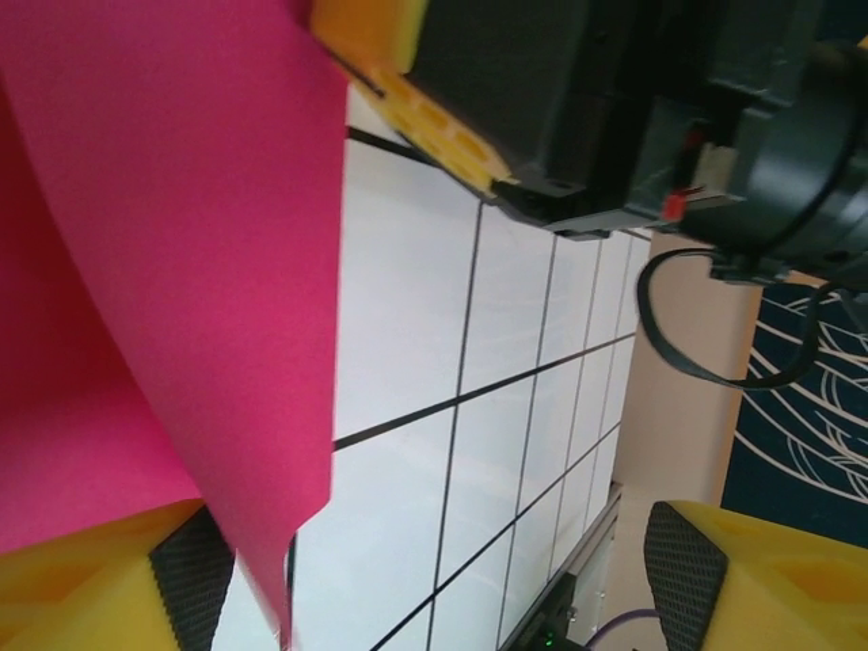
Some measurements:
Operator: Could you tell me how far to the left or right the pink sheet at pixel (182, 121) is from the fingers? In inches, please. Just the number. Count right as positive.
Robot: -2
